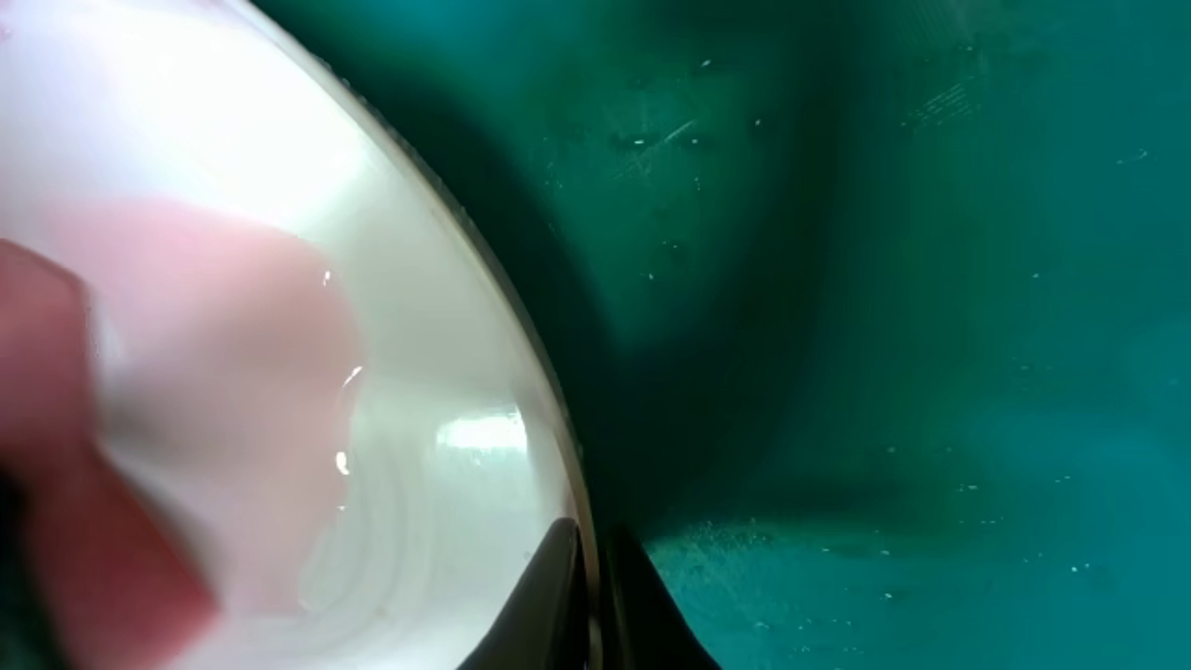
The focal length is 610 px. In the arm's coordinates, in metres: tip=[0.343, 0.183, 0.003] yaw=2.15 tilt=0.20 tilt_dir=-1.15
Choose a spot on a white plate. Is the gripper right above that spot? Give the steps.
White plate: pixel (172, 103)
Going straight down, the gripper lands at: (593, 539)
Gap right in the image ≈ -0.062 m
Gap up in the image ≈ 0.066 m
Image right, in the arm's axes = (cos(yaw), sin(yaw)) = (cos(2.15), sin(2.15)) = (-0.547, 0.837)
Image up, in the arm's axes = (-sin(yaw), cos(yaw)) = (-0.837, -0.547)
Move = gap right · image right + gap up · image up = -0.062 · (-0.547, 0.837) + 0.066 · (-0.837, -0.547) = (-0.021, -0.088) m
New position = tip + move = (0.343, 0.183) + (-0.021, -0.088) = (0.322, 0.095) m
Length of the move = √((-0.021)² + (-0.088)²) = 0.090 m
Lined up (within 0.02 m)? 0.090 ≥ 0.02, so no
